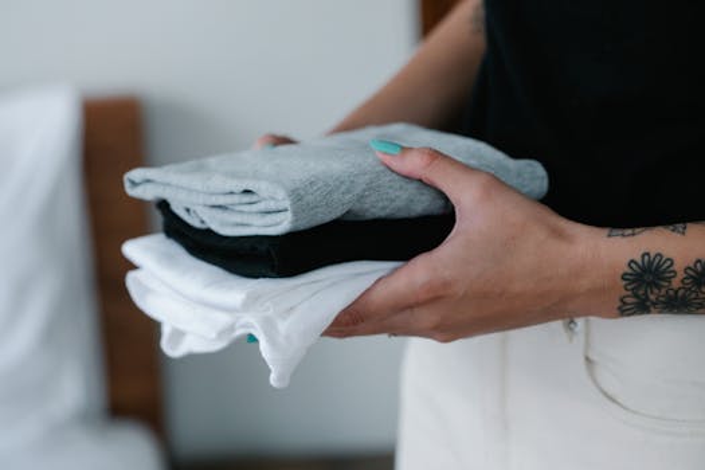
Between the point at (509, 133) and the folded gray sweater at (318, 180), which is nearer the lens? Tell me briefly.
That's the folded gray sweater at (318, 180).
Please tell me the depth of the folded white t-shirt at (241, 304) as seen from the camera. Tell me briefly.
About 69.9 cm from the camera.
What's the straight distance from the folded black garment at (310, 243) over to the stack of folded clothes at (289, 237)? Tell me briefly.
About 1.4 cm, straight-line.
Where along the depth axis is the point at (184, 224), counting from the camera? Tell me briefly.
Roughly 78.4 cm from the viewpoint.
Checking: how far is the folded black garment at (310, 243) from my camera right now? Tell me briefly.
That's 71.4 cm.
